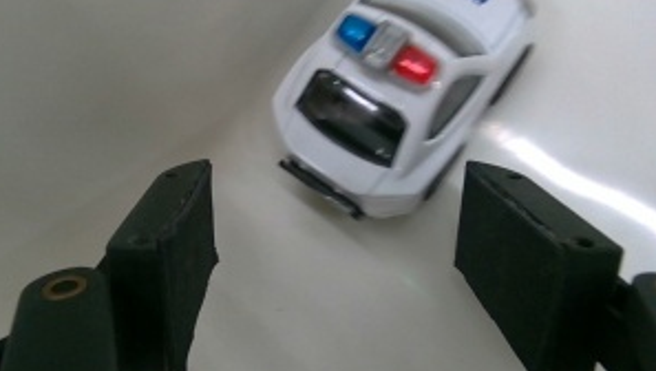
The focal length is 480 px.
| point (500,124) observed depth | 0.124 metres |
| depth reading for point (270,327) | 0.129 metres |
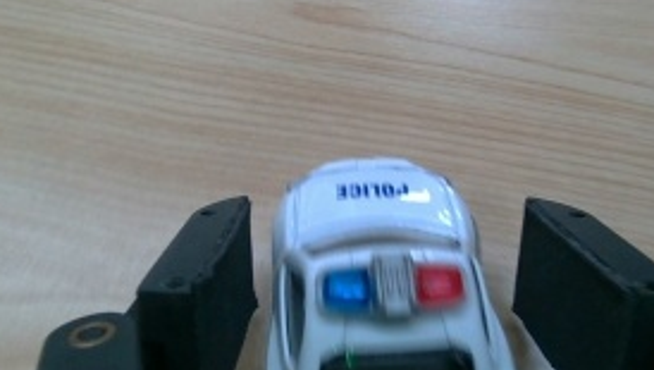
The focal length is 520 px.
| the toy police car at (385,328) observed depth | 0.081 metres |
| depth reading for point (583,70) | 0.144 metres |
